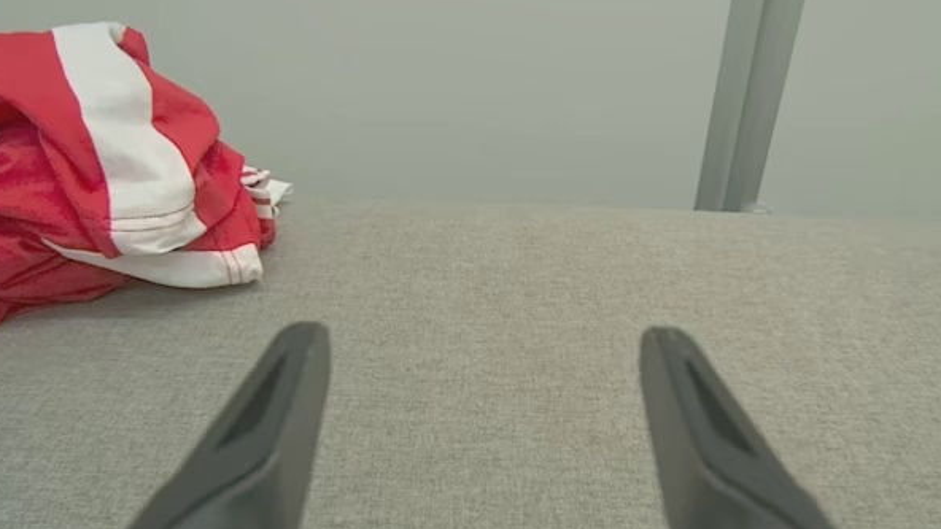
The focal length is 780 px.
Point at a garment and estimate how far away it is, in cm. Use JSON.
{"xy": [19, 185], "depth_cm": 33.2}
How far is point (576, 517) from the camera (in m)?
0.258
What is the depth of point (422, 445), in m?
0.285
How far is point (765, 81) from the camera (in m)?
0.772
